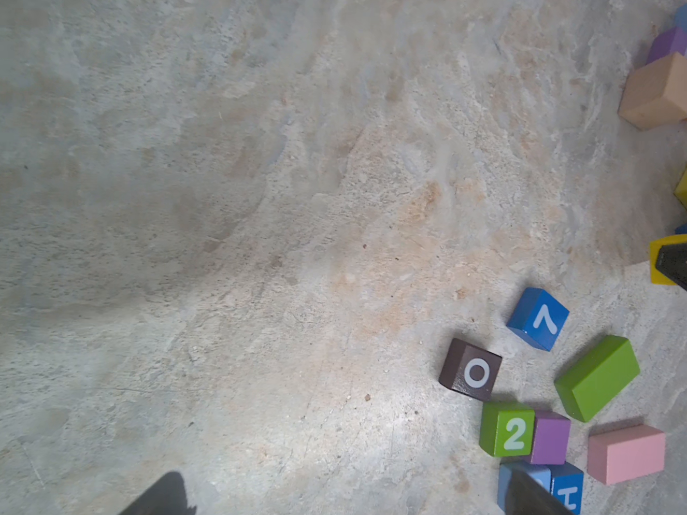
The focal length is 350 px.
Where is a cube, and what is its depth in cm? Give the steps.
Pixel: (664, 84)
Edge pixels: (647, 64), (674, 122)
Size in pixels = sqrt((674 - 647)**2 + (122 - 64)**2) = 64 px
True size ~ 4.1 cm
Depth = focal length * true size / size in pixels = 350 * 4.1 / 64 = 22.4 cm
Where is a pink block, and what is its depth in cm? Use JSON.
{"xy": [627, 454], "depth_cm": 25.7}
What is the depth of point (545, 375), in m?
0.248
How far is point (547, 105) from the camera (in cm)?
23.4
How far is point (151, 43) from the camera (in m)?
0.166
